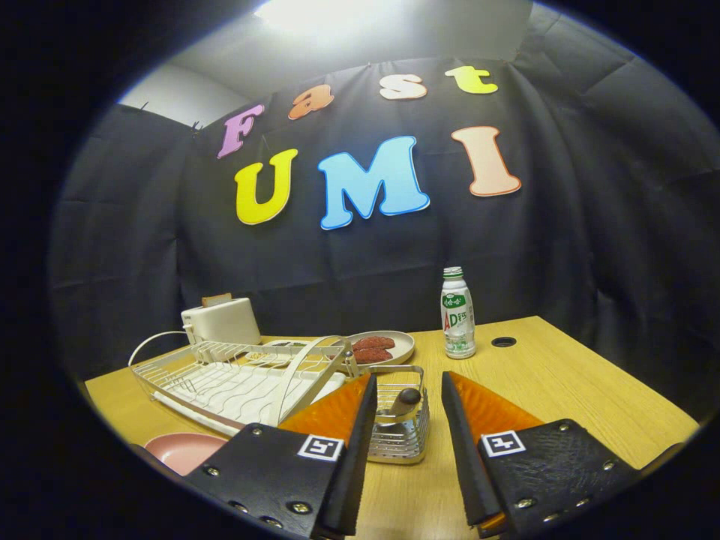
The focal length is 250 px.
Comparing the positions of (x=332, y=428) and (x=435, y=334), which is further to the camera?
(x=435, y=334)

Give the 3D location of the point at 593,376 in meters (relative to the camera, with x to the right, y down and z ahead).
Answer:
(0.316, 0.173, 0.191)

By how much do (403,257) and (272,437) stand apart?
0.672 metres

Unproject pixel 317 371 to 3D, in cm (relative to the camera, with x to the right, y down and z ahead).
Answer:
(-9.5, 23.3, 45.8)

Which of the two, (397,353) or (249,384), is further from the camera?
(397,353)

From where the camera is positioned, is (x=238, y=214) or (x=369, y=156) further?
(x=238, y=214)

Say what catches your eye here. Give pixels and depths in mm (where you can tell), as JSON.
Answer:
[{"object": "white toaster", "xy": [221, 320], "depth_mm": 571}, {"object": "dish rack", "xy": [236, 379], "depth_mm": 417}, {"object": "white bottle", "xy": [458, 313], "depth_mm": 417}, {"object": "pink plate", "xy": [180, 450]}, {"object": "small wire basket", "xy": [400, 420]}, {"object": "beige dish", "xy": [406, 345]}]

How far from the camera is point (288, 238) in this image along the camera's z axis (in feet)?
2.700

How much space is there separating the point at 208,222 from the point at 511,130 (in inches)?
50.05

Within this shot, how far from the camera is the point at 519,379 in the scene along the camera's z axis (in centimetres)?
27.0

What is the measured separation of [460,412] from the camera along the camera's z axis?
85mm

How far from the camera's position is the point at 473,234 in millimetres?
650

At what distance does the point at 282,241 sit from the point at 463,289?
63.6 cm

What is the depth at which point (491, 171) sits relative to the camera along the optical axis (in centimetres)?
62.5

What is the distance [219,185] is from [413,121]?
869mm

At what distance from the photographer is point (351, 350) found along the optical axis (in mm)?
397

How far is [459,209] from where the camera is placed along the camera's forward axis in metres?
0.660

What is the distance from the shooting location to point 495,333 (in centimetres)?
51.4
